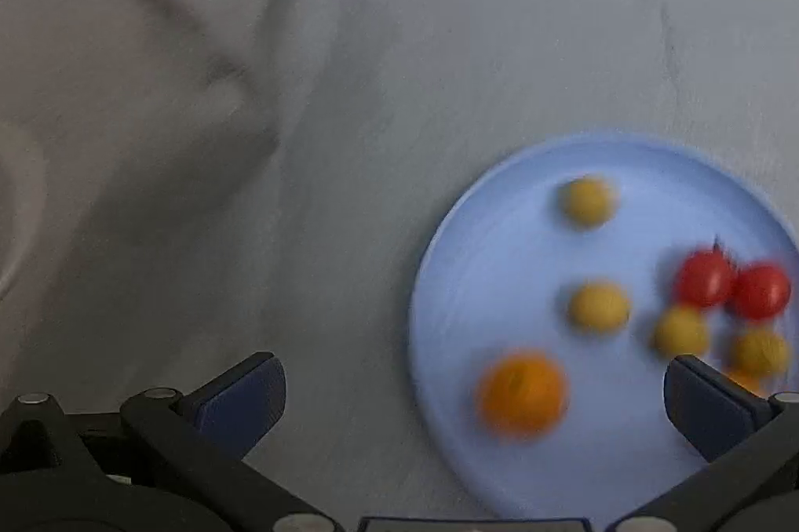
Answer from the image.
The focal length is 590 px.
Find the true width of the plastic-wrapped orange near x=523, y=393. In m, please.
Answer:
0.04 m.
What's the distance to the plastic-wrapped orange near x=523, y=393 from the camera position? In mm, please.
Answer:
215 mm.
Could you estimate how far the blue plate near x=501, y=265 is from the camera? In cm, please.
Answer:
27 cm.
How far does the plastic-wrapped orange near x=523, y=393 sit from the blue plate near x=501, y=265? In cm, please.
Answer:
7 cm.
